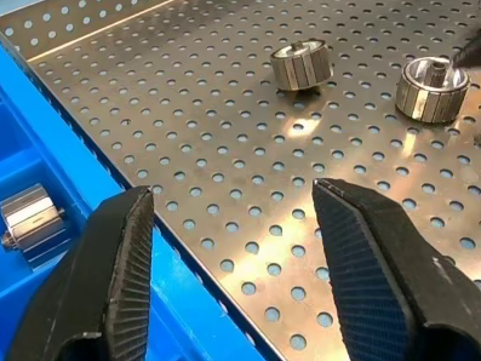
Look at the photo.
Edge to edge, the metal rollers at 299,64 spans 4 centimeters.
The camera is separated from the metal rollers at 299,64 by 30 centimeters.
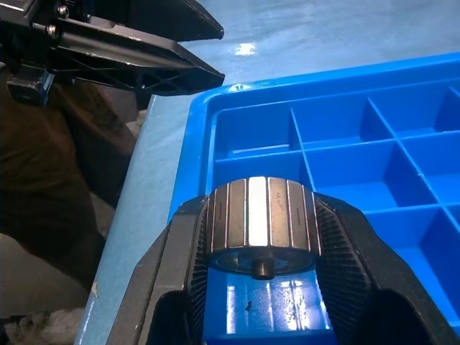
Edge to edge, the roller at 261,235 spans 3 centimeters.
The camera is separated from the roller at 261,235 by 8 centimeters.
